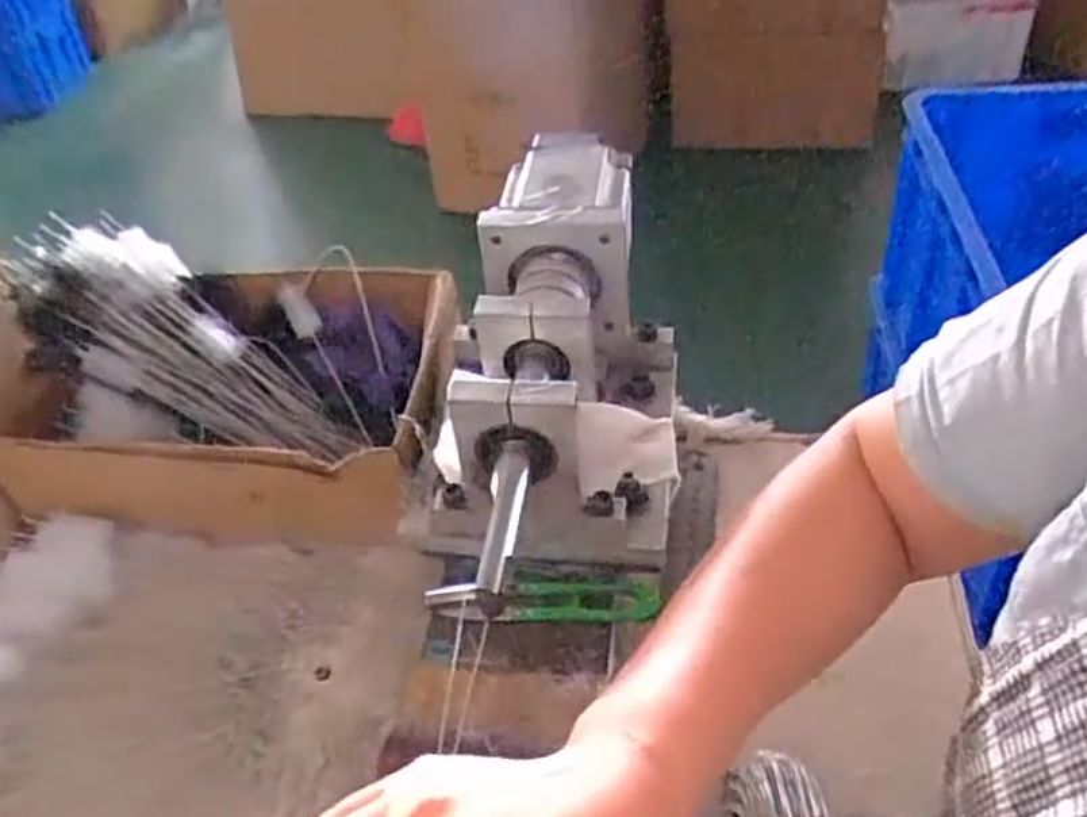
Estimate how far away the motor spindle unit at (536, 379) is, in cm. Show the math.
Endpoints: (566, 134), (551, 620)
Physical size ≈ 27.6 cm
Apparent size = √((566 − 551)² + (620 − 134)²) = 486 px
Focal length ≈ 900 px
Depth = focal length × physical size ÷ apparent size = 900 × 27.6 ÷ 486 = 51.1 cm
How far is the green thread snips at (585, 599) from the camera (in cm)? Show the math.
Endpoints: (509, 603), (662, 603)
Physical size ≈ 8.3 cm
Apparent size = 662 − 509 = 153 px
Depth = focal length × physical size ÷ apparent size = 900 × 8.3 ÷ 153 = 48.8 cm
